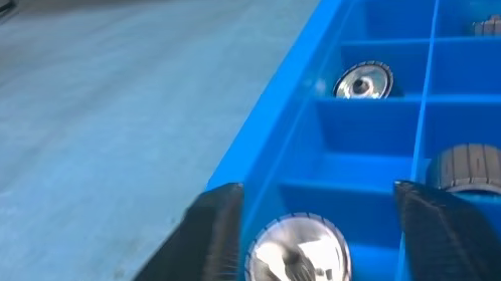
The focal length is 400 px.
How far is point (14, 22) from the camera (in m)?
0.620
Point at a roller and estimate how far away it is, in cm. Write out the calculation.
Position in the image: (297, 270)
Edges: (248, 257), (350, 280)
Apparent size = √((350 - 248)² + (280 - 257)²) = 105 px
Real size ≈ 3.5 cm
Depth = focal length · real size / apparent size = 400 · 3.5 / 105 = 13.3 cm
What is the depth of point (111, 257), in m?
0.212
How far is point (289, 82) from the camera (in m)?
0.185
